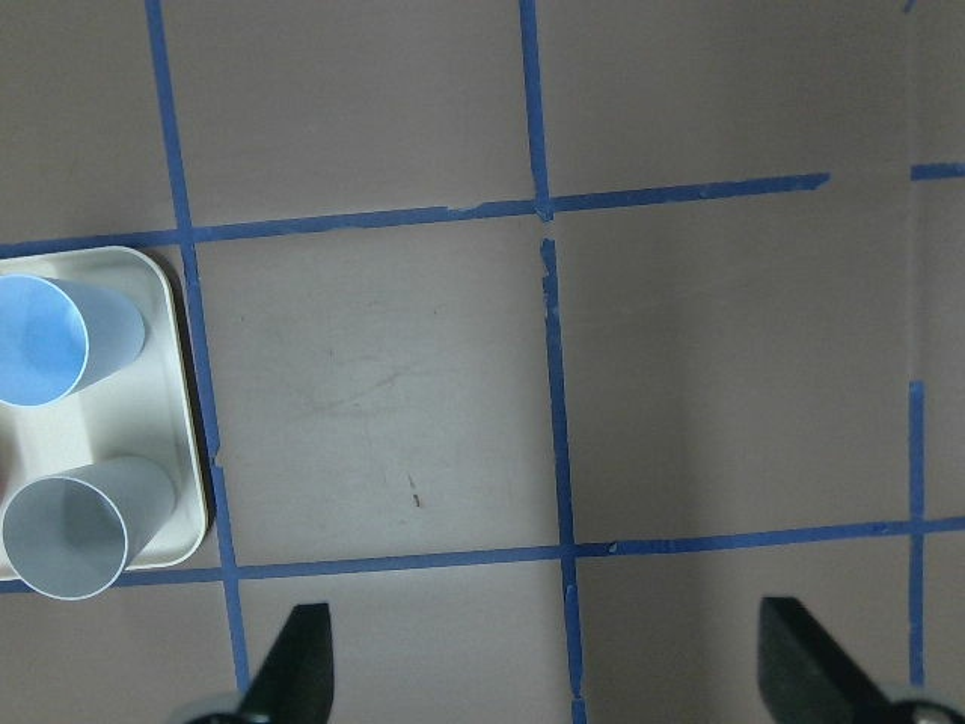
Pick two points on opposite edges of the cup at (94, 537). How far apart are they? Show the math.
Real size ~ 7.3 cm
Endpoints: (76, 470), (107, 586)
Size in pixels = sqrt((107 - 76)**2 + (586 - 470)**2) = 120 px
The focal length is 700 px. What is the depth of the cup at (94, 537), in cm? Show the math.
Distance from the camera = focal length * real size / size in pixels = 700 * 7.3 / 120 = 42.6 cm
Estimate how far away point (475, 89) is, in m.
0.452
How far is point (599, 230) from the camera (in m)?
0.462
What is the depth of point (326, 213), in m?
0.465
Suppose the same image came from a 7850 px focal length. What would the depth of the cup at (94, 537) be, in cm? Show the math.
Distance from the camera = focal length * real size / size in pixels = 7850 * 7.3 / 120 = 477.5 cm
